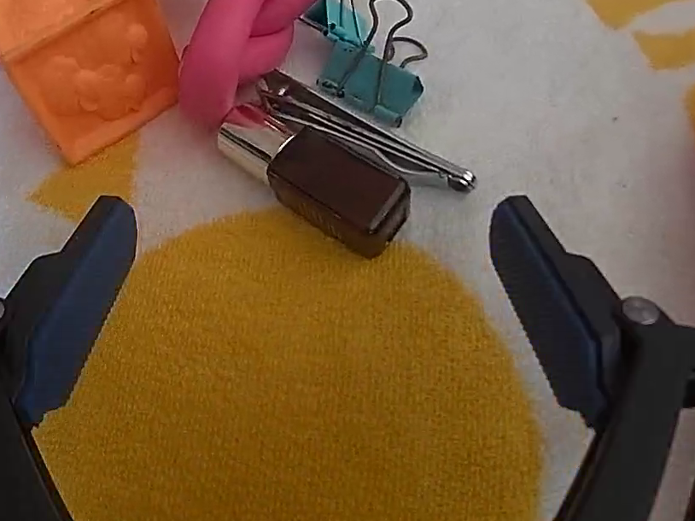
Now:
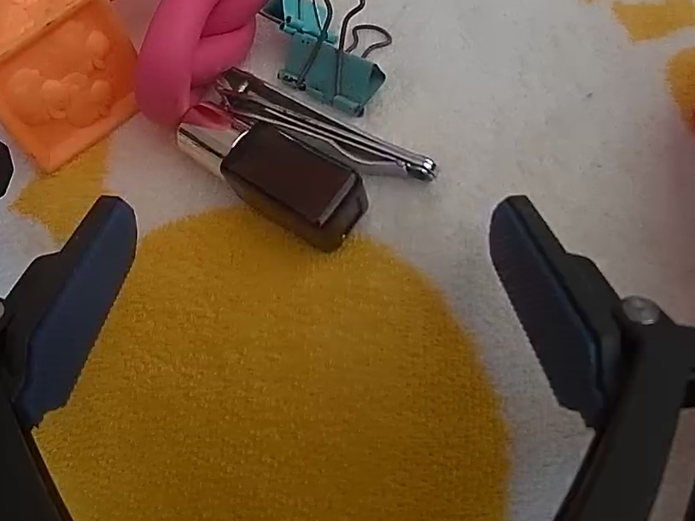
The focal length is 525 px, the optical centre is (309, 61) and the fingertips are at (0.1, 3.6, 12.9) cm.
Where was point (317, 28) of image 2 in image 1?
[356, 37]
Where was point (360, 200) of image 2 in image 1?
[405, 208]
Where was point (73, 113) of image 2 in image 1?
[105, 105]
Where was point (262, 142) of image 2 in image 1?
[310, 146]
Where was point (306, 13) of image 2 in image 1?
[347, 21]
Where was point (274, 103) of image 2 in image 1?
[317, 108]
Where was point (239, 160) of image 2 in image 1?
[287, 164]
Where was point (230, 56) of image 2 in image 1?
[273, 58]
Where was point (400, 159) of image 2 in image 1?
[442, 170]
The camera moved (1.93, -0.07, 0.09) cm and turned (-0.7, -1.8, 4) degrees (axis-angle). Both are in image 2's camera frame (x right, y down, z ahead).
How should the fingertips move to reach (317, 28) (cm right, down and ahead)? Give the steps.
Match in image 1: (356, 37)
Lens distortion: small
Corrected for the turn = (356, 37) rotated by (0.7, 1.8, -4) degrees = (371, 27)
Shift in x = 371 - 317 = 54 px
Pixels from centre = 371 - 309 = 62 px
Depth = (focal length * move right - pixels from centre * move ahead) / shift = (525 * 1.93 - 62 * 0.09) / 54 = (1013.25 - 5.58) / 54 = 1007.67 / 54 = 18.7 cm
Right of the camera = (x - centre x) * depth / focal length = (317 - 309) * 18.7 / 525 = 0.3 cm
Down from the camera = (y - centre y) * depth / focal length = (28 - 61) * 18.7 / 525 = -1.2 cm
From the fingertips = (right, down, depth) - fingertips = (0.3, -1.2, 18.7) - (0.1, 3.6, 12.9) = (0.2, -4.8, 5.8) cm
Between the fingers? no
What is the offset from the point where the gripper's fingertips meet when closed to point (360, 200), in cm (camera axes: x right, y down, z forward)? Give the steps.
Match in image 1: (405, 208)
Lens distortion: small
Corrected for the turn = (405, 208) rotated by (0.7, 1.8, -4) degrees = (432, 194)
Shift in x = 432 - 360 = 72 px
Pixels from centre = 432 - 309 = 123 px
Depth = (focal length * move right - pixels from centre * move ahead) / shift = (525 * 1.93 - 123 * 0.09) / 72 = (1013.25 - 11.07) / 72 = 1002.18 / 72 = 13.9 cm
Right of the camera = (x - centre x) * depth / focal length = (360 - 309) * 13.9 / 525 = 1.4 cm
Down from the camera = (y - centre y) * depth / focal length = (200 - 61) * 13.9 / 525 = 3.7 cm
From the fingertips = (right, down, depth) - fingertips = (1.4, 3.7, 13.9) - (0.1, 3.6, 12.9) = (1.3, 0.1, 1.0) cm
Between the fingers? maybe
